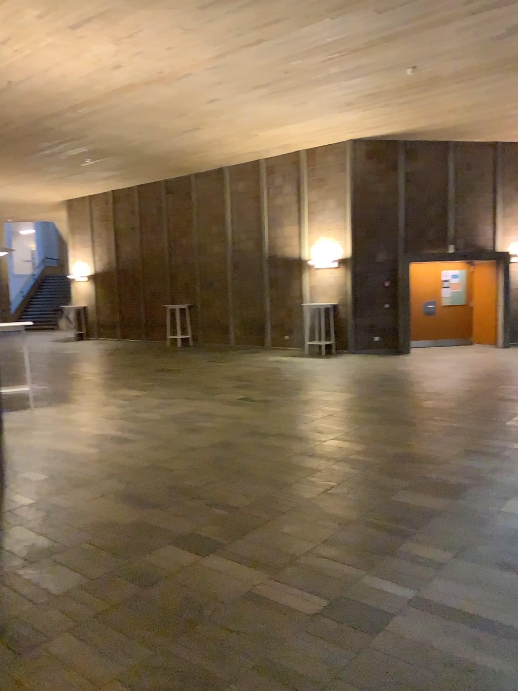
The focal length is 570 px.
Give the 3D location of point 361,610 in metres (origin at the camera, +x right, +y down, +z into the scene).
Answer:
(0.50, 1.30, 2.75)

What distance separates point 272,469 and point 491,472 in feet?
5.86

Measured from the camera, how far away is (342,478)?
15.2ft

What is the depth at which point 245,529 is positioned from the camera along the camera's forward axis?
3.70 metres

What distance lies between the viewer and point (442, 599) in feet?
9.30

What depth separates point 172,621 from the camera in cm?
270

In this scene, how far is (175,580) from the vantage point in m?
3.06

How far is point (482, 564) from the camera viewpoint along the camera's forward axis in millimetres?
3182

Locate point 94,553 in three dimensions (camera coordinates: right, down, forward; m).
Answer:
(-0.97, 1.28, 3.40)

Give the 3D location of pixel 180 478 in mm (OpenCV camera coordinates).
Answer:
(-628, 1139, 4676)

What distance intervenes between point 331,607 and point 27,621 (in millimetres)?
1456

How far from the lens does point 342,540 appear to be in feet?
11.6

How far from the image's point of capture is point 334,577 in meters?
3.06

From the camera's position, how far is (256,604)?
9.23 ft
